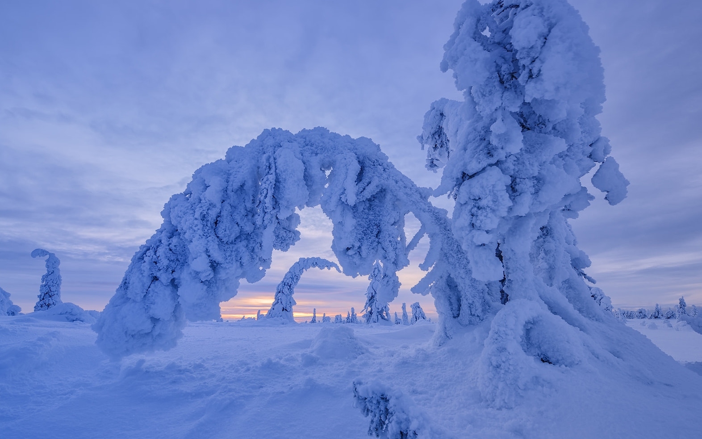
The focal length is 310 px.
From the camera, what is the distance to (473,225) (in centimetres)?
639

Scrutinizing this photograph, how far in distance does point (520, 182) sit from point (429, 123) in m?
4.81

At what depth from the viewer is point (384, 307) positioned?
27.3 metres

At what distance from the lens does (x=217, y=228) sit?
19.9ft

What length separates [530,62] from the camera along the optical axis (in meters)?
5.79

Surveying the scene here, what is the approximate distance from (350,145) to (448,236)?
3.12m

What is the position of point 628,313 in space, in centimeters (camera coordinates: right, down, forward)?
(4154, 1414, 4637)

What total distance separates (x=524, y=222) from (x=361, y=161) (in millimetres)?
3647

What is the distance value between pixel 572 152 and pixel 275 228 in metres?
6.47

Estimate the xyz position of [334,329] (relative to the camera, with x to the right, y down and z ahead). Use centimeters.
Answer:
(-44, 293, 817)

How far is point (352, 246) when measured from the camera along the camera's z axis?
6452 mm

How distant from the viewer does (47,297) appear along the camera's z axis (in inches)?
922

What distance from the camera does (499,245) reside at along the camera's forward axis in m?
7.20

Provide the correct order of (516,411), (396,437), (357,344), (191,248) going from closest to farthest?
(396,437) < (516,411) < (191,248) < (357,344)

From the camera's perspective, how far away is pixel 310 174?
21.2 feet

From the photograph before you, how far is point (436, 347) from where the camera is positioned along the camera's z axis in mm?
7296

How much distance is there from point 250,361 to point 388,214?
4680mm

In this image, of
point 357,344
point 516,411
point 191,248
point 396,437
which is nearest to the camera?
point 396,437

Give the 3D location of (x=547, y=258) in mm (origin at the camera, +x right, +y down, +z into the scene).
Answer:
(5361, 1074, 8481)

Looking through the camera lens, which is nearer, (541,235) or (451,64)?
(451,64)

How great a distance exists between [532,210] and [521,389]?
3.39 metres

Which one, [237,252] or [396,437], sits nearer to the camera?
[396,437]

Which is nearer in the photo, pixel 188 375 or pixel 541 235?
pixel 188 375
